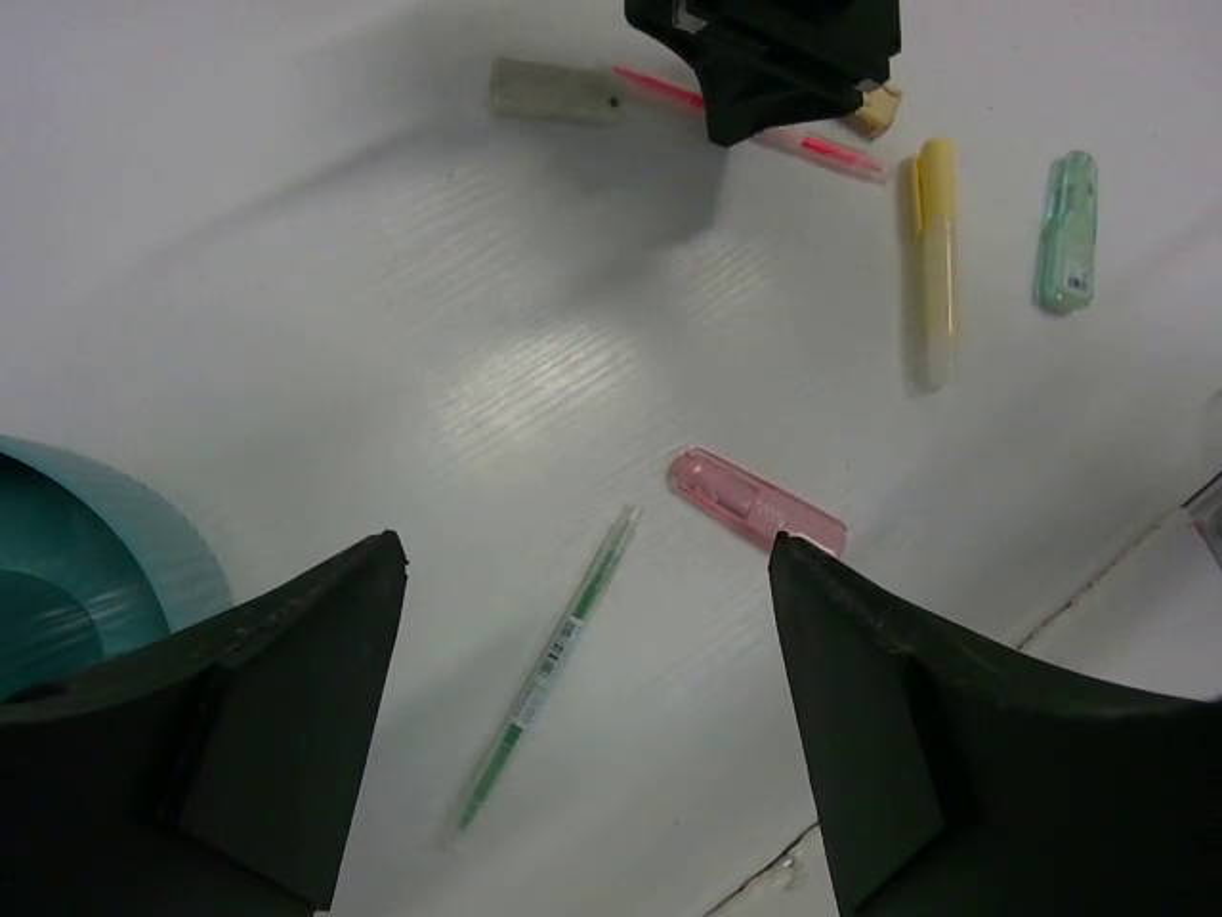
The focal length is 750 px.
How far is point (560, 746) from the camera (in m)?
0.31
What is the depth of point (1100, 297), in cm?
39.9
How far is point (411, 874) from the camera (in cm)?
28.7
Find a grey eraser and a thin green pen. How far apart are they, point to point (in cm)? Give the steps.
Grey eraser: at (527, 90), depth ≈ 31.9 cm
Thin green pen: at (600, 572), depth ≈ 31.6 cm
Offset across the image ≈ 20.8 cm
Depth offset = 31.9 - 31.6 = 0.3 cm
Total distance = sqrt(offset across the image^2 + depth offset^2) = sqrt(20.8^2 + 0.3^2) = 20.8 cm
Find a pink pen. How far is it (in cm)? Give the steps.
Location: (749, 505)
Opposite edges: (671, 466), (840, 554)
Apparent size = sqrt((840 - 671)^2 + (554 - 466)^2) = 191 px
Actual size ≈ 8.8 cm
Depth = focal length * actual size / apparent size = 750 * 8.8 / 191 = 34.6 cm
